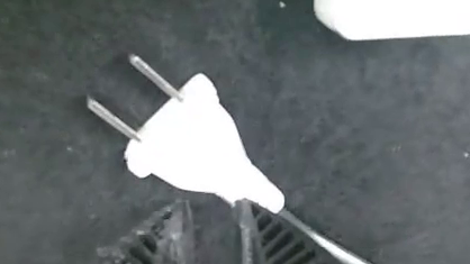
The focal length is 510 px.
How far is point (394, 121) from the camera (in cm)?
12.2
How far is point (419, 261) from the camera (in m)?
0.141
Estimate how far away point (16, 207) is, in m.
0.120
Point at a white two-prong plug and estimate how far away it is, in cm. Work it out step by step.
Location: (189, 145)
Opposite edges: (139, 177), (230, 116)
Size in pixels = √((230 - 139)² + (177 - 116)²) = 110 px
Real size ≈ 2.6 cm
Depth = focal length × real size / size in pixels = 510 × 2.6 / 110 = 12.1 cm
